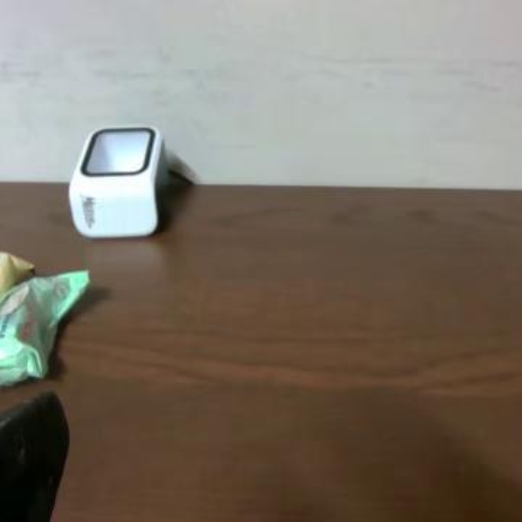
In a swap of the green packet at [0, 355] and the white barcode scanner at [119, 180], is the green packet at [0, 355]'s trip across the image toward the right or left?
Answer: Right
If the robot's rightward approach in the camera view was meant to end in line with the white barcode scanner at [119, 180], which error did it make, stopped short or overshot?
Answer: Overshot
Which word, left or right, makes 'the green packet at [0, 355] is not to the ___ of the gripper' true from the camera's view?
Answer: Right
